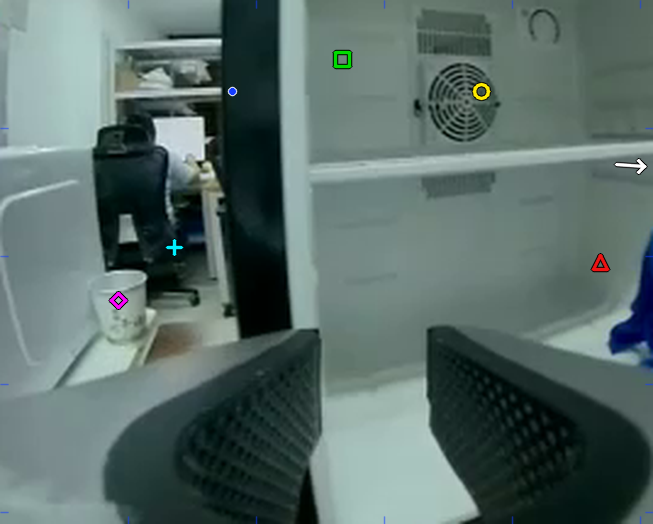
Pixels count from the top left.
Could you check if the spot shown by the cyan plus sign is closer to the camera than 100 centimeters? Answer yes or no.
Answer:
no
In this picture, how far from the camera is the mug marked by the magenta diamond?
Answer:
Maybe 43.9 centimeters.
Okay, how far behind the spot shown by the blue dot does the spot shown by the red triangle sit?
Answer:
Roughly 27.1 centimeters.
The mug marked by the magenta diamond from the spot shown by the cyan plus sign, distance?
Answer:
approx 192.8 centimeters
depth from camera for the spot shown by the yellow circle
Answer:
Looks like 31.9 centimeters.
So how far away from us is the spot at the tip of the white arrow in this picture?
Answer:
Close to 29.2 centimeters.
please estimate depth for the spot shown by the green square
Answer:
That's 29.9 centimeters.
